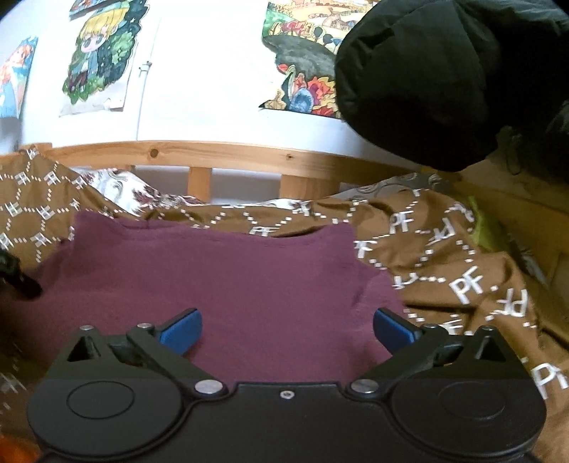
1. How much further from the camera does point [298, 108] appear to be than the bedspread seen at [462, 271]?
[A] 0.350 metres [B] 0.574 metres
A
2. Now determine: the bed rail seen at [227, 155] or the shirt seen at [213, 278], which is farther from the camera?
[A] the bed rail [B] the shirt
A
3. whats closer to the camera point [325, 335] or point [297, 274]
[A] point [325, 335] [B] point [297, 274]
A
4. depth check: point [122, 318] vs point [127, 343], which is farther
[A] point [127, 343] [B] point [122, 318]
B
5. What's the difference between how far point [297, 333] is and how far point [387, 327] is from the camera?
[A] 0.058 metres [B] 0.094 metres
B
